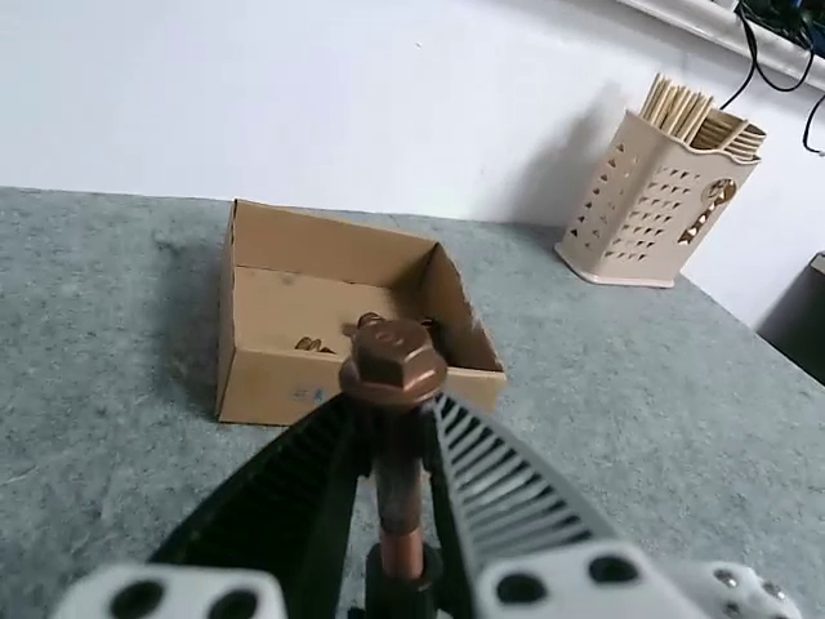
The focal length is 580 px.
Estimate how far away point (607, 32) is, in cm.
55.6
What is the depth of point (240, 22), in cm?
40.7
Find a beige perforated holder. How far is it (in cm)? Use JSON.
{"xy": [651, 208], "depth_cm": 56.6}
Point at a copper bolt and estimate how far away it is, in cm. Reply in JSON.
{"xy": [393, 368], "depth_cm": 10.4}
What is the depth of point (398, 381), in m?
0.10
